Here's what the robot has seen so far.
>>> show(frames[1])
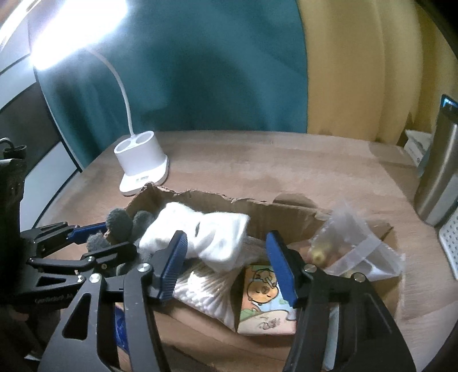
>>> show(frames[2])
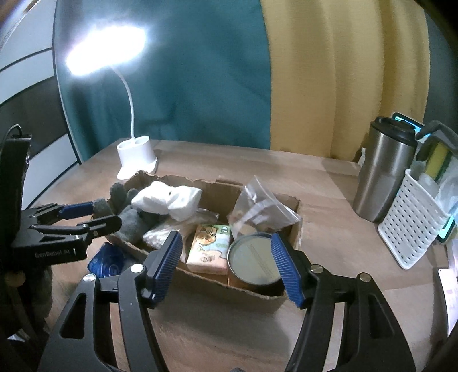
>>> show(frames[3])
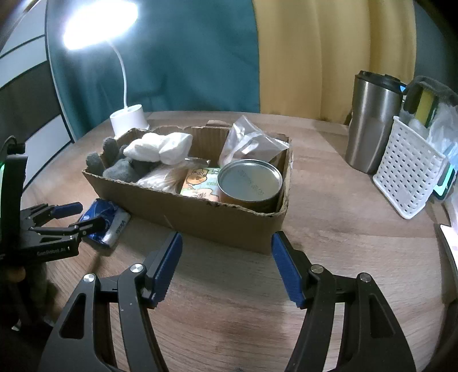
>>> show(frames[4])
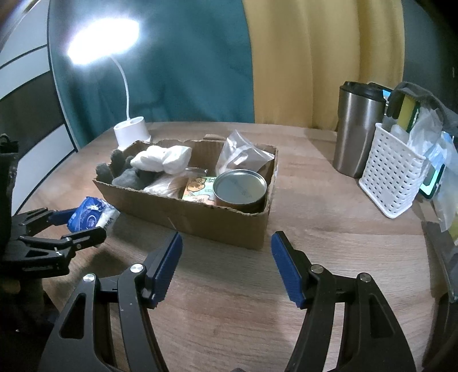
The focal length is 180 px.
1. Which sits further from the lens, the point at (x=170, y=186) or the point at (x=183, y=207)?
the point at (x=170, y=186)
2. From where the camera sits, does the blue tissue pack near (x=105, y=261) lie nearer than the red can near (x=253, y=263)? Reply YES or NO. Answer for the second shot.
NO
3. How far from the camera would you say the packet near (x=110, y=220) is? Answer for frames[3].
about 18.8 centimeters
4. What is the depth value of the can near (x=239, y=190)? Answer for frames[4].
about 17.4 centimeters
